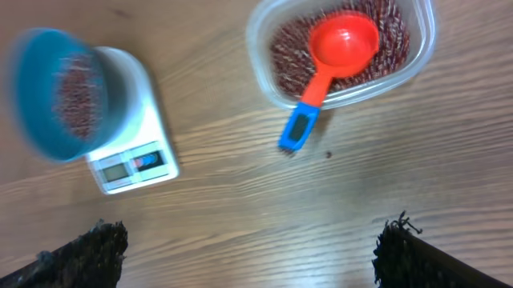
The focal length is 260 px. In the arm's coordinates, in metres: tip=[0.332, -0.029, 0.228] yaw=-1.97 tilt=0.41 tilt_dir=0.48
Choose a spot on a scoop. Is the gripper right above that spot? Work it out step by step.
Scoop: at (345, 36)
Going straight down, the gripper lands at: (317, 139)
Error right in the image ≈ 0.026 m
Error up in the image ≈ 0.113 m
Image right, in the arm's axes = (cos(yaw), sin(yaw)) = (cos(-1.97), sin(-1.97)) = (-0.389, -0.921)
Image up, in the arm's axes = (-sin(yaw), cos(yaw)) = (0.921, -0.389)
Move = error right × image right + error up × image up = 0.026 × (-0.389, -0.921) + 0.113 × (0.921, -0.389) = (0.094, -0.068) m
Goal = tip + move = (0.332, -0.029) + (0.094, -0.068) = (0.426, -0.097) m
Length of the move = √(0.094² + (-0.068)²) = 0.116 m
Lined up (within 0.02 m)? 0.116 ≥ 0.02, so no
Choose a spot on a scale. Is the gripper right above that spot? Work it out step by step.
Scale: at (132, 163)
Going straight down, the gripper lands at: (317, 139)
Error right in the image ≈ -0.279 m
Error up in the image ≈ -0.053 m
Image right, in the arm's axes = (cos(yaw), sin(yaw)) = (cos(-1.97), sin(-1.97)) = (-0.389, -0.921)
Image up, in the arm's axes = (-sin(yaw), cos(yaw)) = (0.921, -0.389)
Move = error right × image right + error up × image up = -0.279 × (-0.389, -0.921) + (-0.053) × (0.921, -0.389) = (0.060, 0.278) m
Goal = tip + move = (0.332, -0.029) + (0.060, 0.278) = (0.392, 0.249) m
Length of the move = √(0.060² + 0.278²) = 0.284 m
Lined up (within 0.02 m)? 0.284 ≥ 0.02, so no
